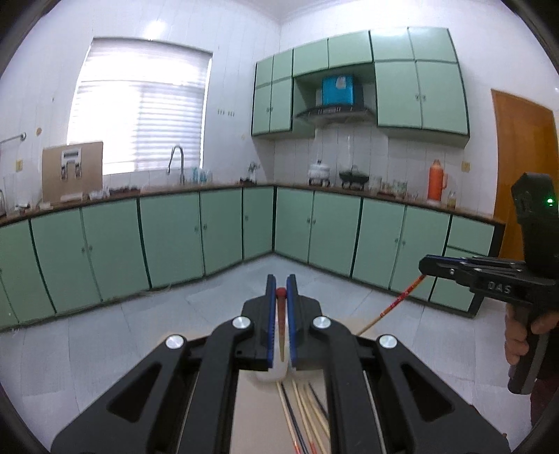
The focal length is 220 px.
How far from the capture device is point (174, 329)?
1.079 metres

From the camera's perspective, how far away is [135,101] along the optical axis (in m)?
1.341

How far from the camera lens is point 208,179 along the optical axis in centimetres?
209.5

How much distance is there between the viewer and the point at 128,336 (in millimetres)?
911

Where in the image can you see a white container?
(270, 373)

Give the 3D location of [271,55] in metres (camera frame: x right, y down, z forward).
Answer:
(-0.124, -2.468, 2.309)

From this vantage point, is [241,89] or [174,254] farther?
[241,89]

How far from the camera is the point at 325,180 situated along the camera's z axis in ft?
6.723

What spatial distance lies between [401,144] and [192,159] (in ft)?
6.764

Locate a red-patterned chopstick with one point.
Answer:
(394, 304)

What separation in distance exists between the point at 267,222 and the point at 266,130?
1.052m

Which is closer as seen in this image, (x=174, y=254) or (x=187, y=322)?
(x=187, y=322)

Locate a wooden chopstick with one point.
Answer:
(282, 324)

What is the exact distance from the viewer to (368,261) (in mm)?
1627

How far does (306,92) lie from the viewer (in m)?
2.069

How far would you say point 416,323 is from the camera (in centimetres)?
115.1

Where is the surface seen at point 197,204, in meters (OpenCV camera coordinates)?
(-0.623, -0.186, 1.523)

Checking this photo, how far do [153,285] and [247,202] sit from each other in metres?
1.095

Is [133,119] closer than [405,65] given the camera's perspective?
No

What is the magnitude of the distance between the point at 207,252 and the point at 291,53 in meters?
2.249
